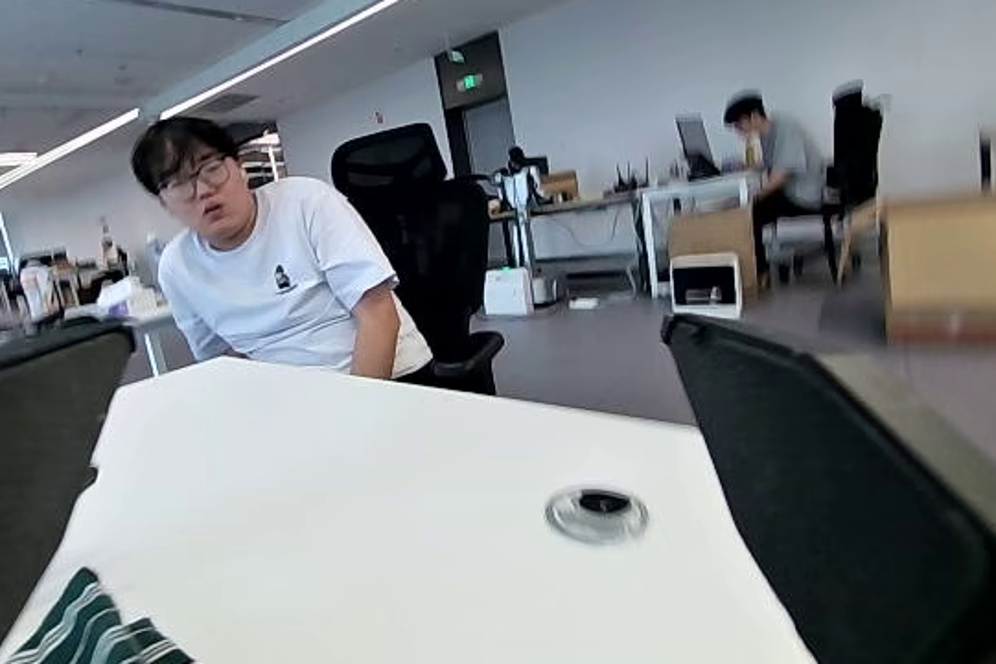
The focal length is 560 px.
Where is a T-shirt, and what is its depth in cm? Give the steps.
Pixel: (273, 298)
Endpoints: (190, 343), (374, 238)
Size in the image = sqrt((374 - 190)^2 + (343 - 238)^2) = 212 px
Real size ≈ 44.0 cm
Distance = focal length * real size / size in the image = 560 * 44.0 / 212 = 116.2 cm
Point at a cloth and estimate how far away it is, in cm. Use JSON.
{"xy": [81, 631], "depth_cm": 29.2}
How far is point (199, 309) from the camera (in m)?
1.105
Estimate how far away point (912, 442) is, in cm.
5.4
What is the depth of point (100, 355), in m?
0.085
